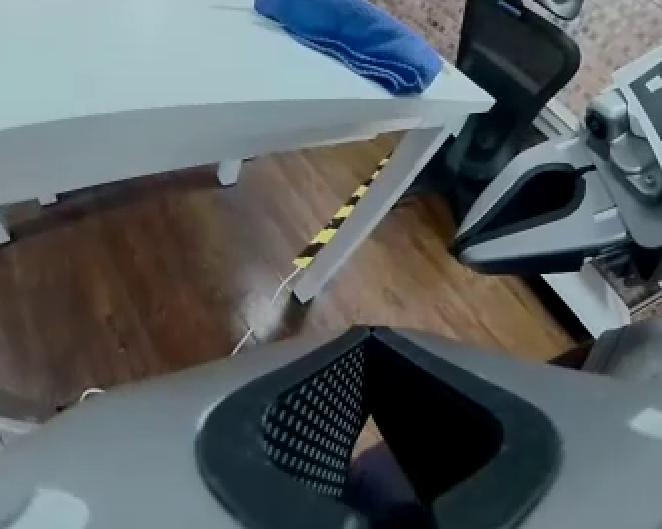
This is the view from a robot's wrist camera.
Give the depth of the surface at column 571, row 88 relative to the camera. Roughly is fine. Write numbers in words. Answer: one hundred twenty-five centimetres
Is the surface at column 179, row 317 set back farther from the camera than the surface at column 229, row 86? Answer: yep
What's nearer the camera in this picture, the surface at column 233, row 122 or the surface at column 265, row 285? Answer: the surface at column 233, row 122
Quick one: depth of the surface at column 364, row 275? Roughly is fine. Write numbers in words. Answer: one hundred ten centimetres
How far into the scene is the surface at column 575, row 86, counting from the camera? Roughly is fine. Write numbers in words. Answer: one hundred twenty-three centimetres
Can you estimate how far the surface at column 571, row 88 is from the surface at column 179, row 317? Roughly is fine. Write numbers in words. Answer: two hundred twenty-one centimetres
